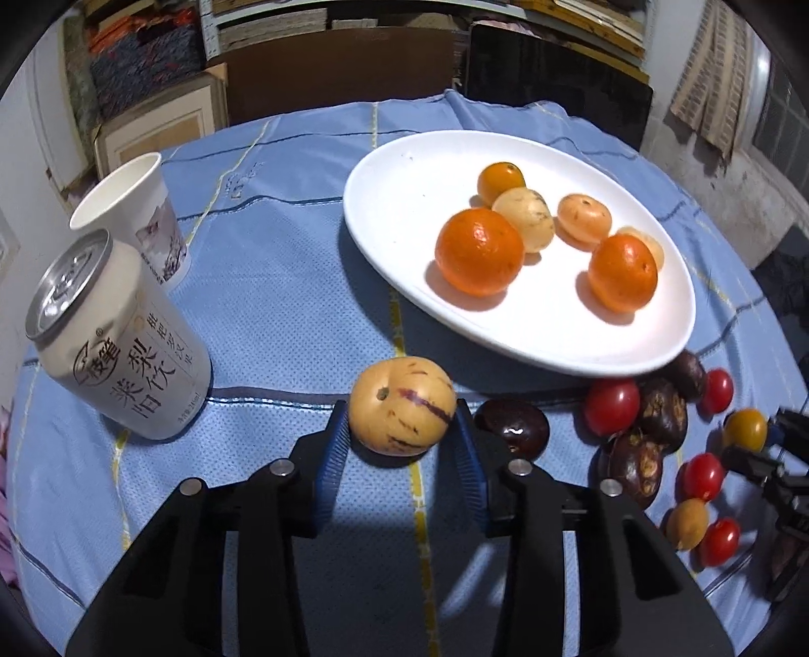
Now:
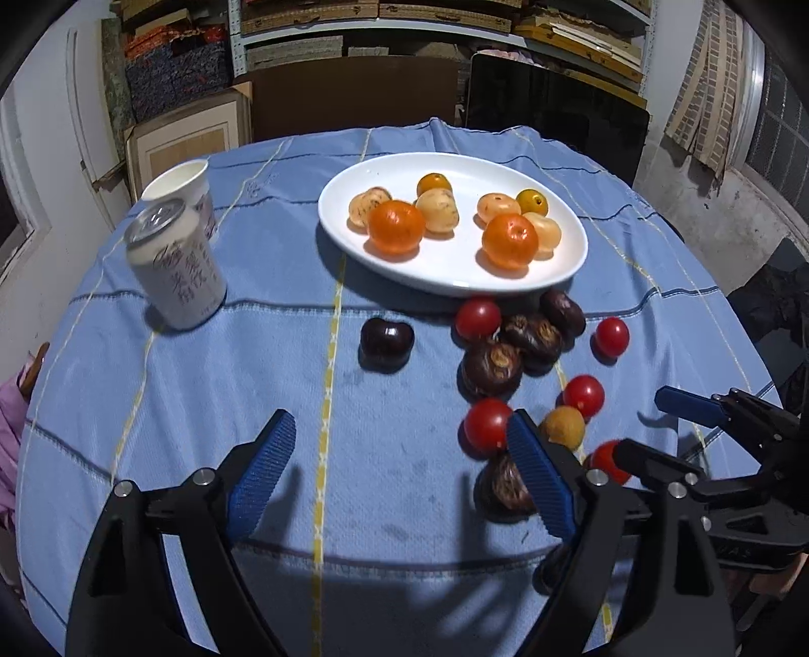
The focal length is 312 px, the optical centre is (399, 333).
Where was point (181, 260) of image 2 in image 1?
[120, 360]
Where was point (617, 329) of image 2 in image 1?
[724, 384]
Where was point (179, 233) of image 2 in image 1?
[104, 312]
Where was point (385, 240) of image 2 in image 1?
[474, 277]
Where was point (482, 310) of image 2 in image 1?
[621, 395]
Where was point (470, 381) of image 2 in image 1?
hidden
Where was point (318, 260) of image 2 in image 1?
[352, 302]
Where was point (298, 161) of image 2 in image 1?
[290, 144]
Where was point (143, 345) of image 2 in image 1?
[108, 459]
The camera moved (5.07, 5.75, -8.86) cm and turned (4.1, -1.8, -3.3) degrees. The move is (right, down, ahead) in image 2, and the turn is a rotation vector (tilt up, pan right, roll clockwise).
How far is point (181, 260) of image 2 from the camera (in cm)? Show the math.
Match in image 1: (120, 360)
Lens distortion: too large to triangulate
Depth ≈ 16.7 cm
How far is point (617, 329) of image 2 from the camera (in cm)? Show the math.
Match in image 1: (724, 384)
Lens distortion: too large to triangulate
Depth ≈ 19.2 cm
